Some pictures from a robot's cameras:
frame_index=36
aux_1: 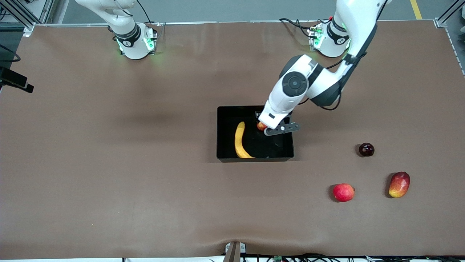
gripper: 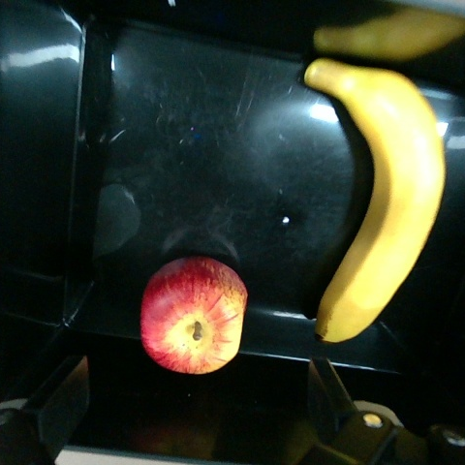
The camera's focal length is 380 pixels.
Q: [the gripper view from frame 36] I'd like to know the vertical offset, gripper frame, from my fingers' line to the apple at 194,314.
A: Up: 13 mm.
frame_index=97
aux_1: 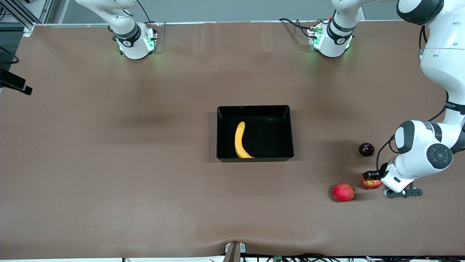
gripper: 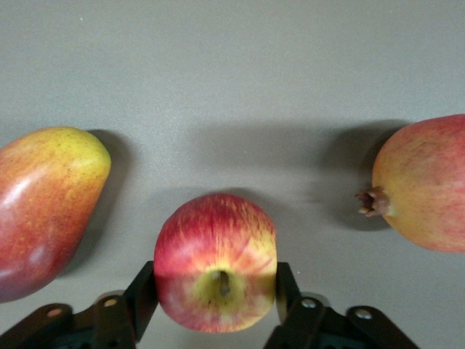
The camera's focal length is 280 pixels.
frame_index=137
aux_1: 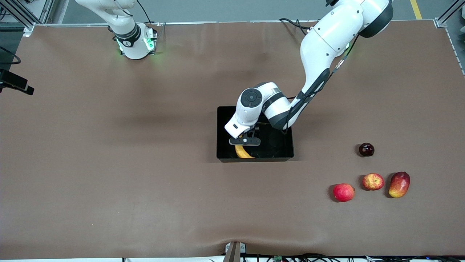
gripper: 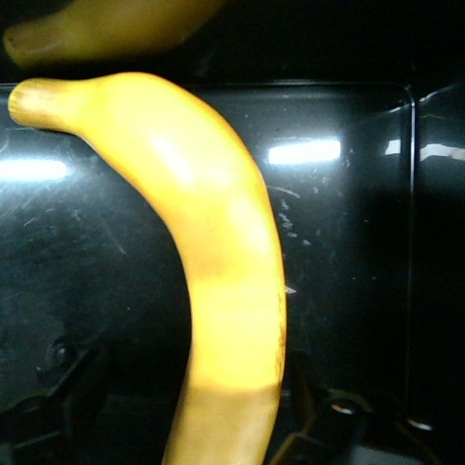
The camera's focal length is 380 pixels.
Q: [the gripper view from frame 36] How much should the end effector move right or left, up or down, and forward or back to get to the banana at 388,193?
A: Right: 115 mm, then up: 83 mm, then forward: 78 mm.
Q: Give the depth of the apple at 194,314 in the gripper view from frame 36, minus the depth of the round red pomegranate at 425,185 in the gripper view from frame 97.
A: 84 mm.
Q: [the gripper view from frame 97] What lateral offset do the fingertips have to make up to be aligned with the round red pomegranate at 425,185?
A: Right: 101 mm.
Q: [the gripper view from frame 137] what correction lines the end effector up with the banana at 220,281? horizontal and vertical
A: Right: 10 mm, then up: 53 mm.
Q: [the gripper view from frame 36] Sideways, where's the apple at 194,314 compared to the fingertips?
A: Left: 6 mm.
